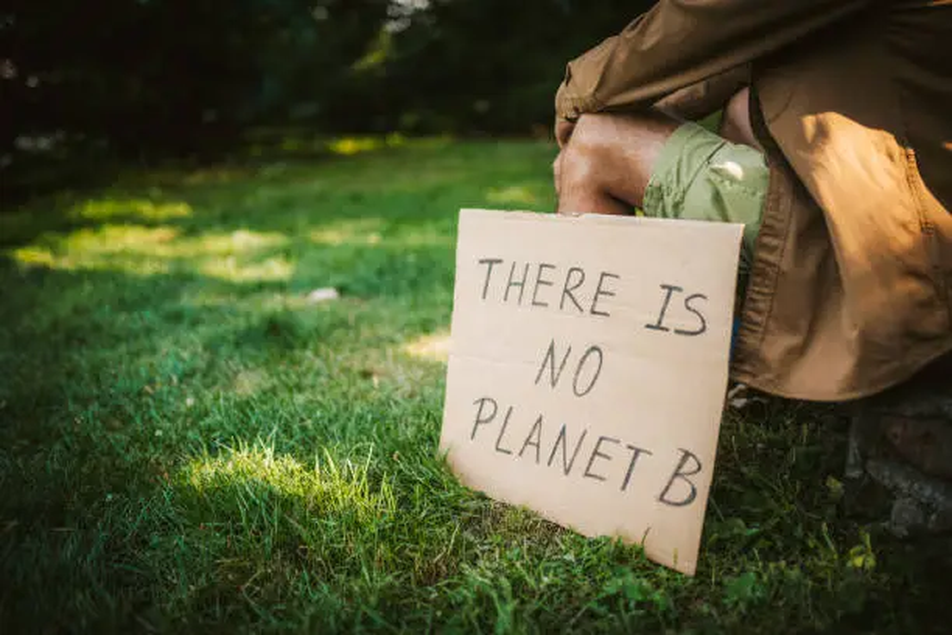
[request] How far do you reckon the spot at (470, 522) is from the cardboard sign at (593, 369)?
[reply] 29.1 cm
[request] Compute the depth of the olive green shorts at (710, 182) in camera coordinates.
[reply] 114.9 cm
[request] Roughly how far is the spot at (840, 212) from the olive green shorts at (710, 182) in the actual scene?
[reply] 20.3 cm
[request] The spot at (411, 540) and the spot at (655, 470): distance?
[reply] 35.1 cm
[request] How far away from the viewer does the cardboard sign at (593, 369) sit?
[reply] 115.5 cm
